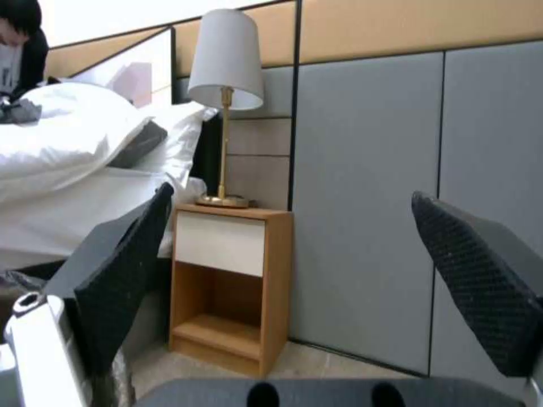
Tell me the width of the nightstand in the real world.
It measures about 470 mm.
